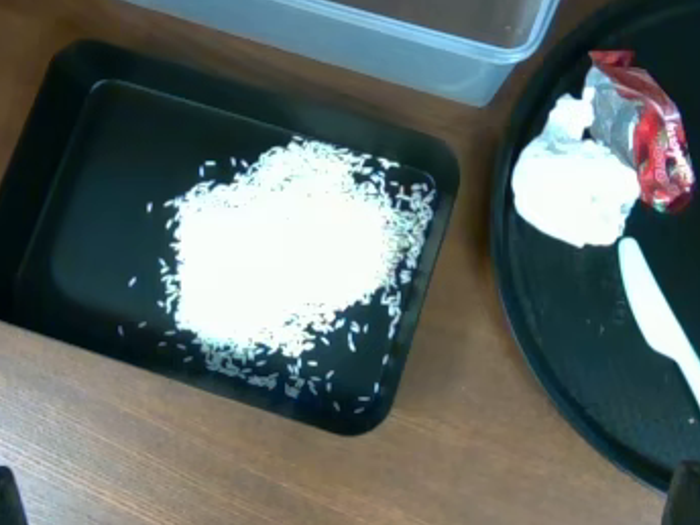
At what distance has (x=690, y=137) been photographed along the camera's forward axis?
1.437 ft

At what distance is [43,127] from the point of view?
423mm

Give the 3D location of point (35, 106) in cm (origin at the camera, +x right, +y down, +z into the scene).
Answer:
(-19.8, -9.8, 41.4)

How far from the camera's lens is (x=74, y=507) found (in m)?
0.41

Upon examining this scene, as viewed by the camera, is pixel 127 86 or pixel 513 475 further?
pixel 127 86

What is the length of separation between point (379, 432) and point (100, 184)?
246 mm

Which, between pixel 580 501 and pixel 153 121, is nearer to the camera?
pixel 580 501

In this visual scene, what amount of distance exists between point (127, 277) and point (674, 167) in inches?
13.75

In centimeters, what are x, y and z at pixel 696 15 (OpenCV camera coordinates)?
(23.9, -17.0, 45.3)

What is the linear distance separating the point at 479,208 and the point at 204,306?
0.19m

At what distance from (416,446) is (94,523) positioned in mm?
204

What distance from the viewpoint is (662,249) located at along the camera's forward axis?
0.43 metres

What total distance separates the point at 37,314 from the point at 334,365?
197mm

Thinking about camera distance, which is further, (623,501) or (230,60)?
(230,60)

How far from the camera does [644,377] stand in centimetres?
41.3

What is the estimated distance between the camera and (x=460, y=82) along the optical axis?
0.41 m

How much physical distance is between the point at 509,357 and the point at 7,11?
42.2cm

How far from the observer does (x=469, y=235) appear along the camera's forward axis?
1.415 feet

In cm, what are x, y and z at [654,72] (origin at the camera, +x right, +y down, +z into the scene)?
(20.6, -12.9, 44.6)

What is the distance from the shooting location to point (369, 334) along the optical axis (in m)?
0.42

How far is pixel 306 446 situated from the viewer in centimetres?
41.0
